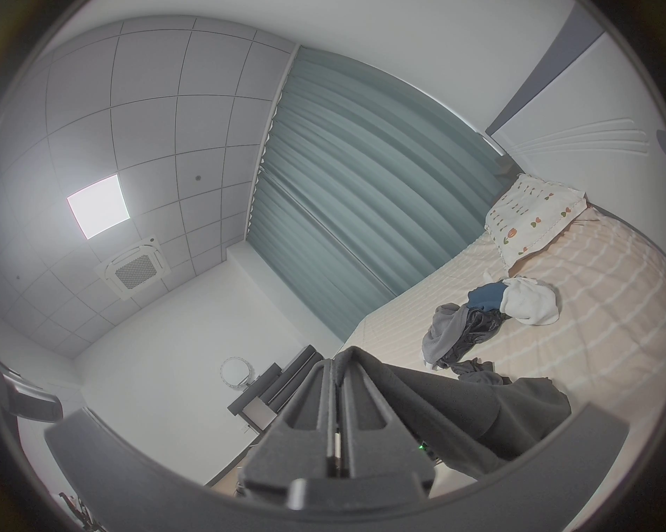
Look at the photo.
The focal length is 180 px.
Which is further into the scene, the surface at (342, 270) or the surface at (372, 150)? The surface at (342, 270).
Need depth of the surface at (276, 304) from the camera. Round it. 3.1 metres.
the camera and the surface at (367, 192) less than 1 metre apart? No.
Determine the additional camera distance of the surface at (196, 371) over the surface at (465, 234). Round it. 0.9 metres.
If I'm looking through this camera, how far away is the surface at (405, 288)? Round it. 2.0 metres.
